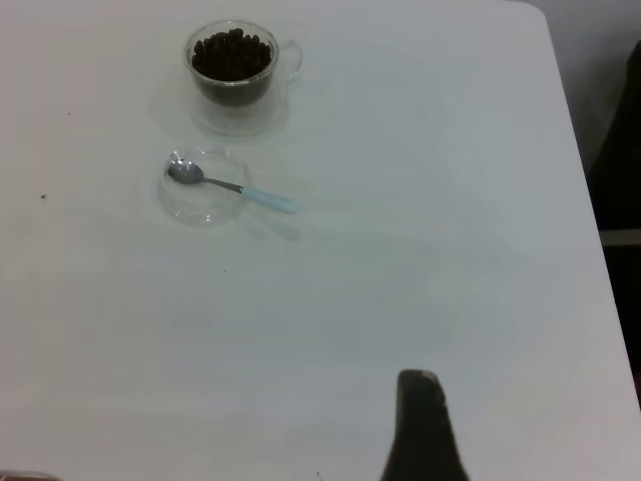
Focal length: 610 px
- Okay, the spot at pixel (x=26, y=291) versus the spot at pixel (x=163, y=463): which one's closer to the camera?
= spot at pixel (x=163, y=463)
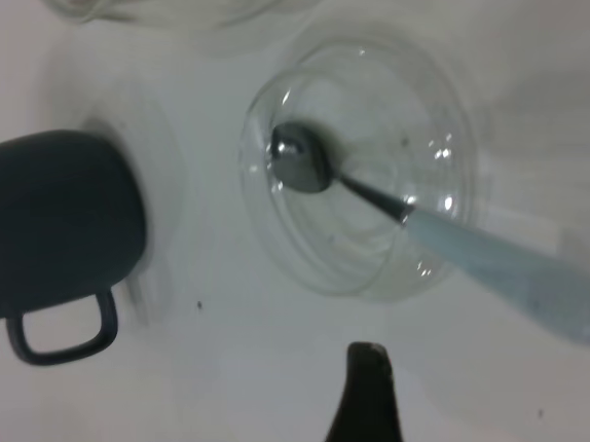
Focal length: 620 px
- Okay, the spot at pixel (x=1, y=266) versus the spot at pixel (x=398, y=278): which one's closer to the camera?
= spot at pixel (x=398, y=278)
